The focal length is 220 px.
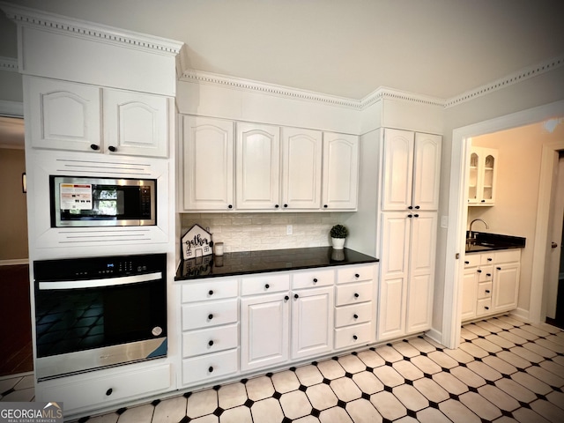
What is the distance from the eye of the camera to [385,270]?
2.30m

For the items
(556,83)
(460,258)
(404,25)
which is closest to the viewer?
(404,25)

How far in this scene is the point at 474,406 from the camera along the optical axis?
1.69 metres

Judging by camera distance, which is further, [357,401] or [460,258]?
[460,258]

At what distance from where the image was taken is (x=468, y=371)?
80.9 inches

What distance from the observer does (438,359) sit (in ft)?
7.24

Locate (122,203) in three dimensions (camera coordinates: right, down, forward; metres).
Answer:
(-1.10, -0.06, 1.54)

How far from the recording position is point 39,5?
1282 millimetres

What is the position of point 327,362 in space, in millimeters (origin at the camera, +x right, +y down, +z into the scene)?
(435, 1447, 2141)

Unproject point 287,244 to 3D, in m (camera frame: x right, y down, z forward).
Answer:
(0.07, 0.39, 2.66)

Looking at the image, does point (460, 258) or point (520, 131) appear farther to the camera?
point (520, 131)

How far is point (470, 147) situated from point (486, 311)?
2144 millimetres

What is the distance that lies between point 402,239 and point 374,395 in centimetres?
141

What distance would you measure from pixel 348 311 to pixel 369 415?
29.6 inches

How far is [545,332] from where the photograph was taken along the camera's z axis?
8.73 ft

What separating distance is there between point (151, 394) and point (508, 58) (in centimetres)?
365

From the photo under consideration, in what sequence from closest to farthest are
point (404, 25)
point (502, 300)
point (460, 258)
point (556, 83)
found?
point (404, 25) < point (556, 83) < point (460, 258) < point (502, 300)

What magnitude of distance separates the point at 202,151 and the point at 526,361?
368cm

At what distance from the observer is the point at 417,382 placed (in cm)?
193

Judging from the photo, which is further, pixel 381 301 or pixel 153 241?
pixel 381 301

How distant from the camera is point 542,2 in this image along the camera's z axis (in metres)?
1.21

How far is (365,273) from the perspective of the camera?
2.23 metres

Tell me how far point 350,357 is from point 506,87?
2852mm
